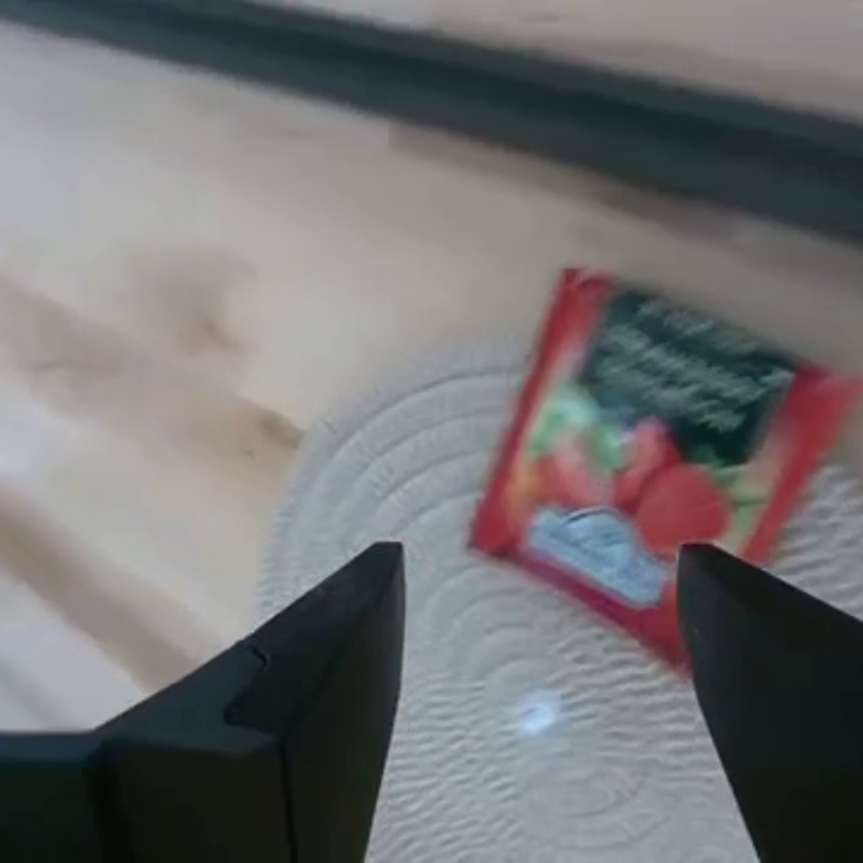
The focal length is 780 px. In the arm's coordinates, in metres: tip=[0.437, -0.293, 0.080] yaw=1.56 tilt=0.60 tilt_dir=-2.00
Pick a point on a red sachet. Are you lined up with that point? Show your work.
Red sachet: pixel (662, 461)
Going straight down, the gripper lands at: (690, 489)
Offset right in the picture ≈ -0.006 m
Offset up in the picture ≈ 0.006 m
Picture right, in the arm's axes = (cos(yaw), sin(yaw)) = (cos(1.56), sin(1.56)) = (0.011, 1.000)
Picture up, in the arm's axes = (-sin(yaw), cos(yaw)) = (-1.000, 0.011)
Move = offset right * picture right + offset up * picture up = -0.006 * (0.011, 1.000) + 0.006 * (-1.000, 0.011) = (-0.006, -0.006) m
Goal = tip + move = (0.437, -0.293) + (-0.006, -0.006) = (0.431, -0.299) m
Length of the move = sqrt((-0.006)^2 + (-0.006)^2) = 0.008 m
Lined up (within 0.02 m)? 0.008 < 0.02, so yes
